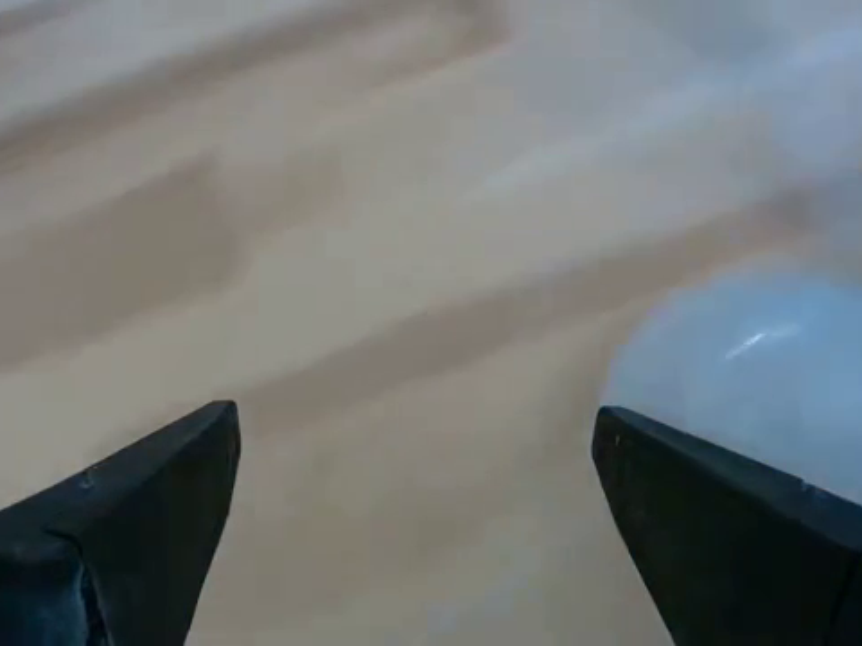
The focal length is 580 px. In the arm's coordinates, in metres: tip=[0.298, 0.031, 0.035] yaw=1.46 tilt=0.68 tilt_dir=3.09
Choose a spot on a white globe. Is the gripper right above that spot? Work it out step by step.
White globe: pixel (773, 366)
Spot straight below the gripper: (394, 455)
Gap right in the picture ≈ 0.095 m
Gap up in the picture ≈ 0.020 m
Picture right, in the arm's axes = (cos(yaw), sin(yaw)) = (cos(1.46), sin(1.46)) = (0.111, 0.994)
Picture up, in the arm's axes = (-sin(yaw), cos(yaw)) = (-0.994, 0.111)
Move = gap right × picture right + gap up × picture up = 0.095 × (0.111, 0.994) + 0.020 × (-0.994, 0.111) = (-0.009, 0.097) m
Goal = tip + move = (0.298, 0.031) + (-0.009, 0.097) = (0.289, 0.128) m
Length of the move = √((-0.009)² + 0.097²) = 0.097 m
Lined up (within 0.02 m)? 0.097 ≥ 0.02, so no
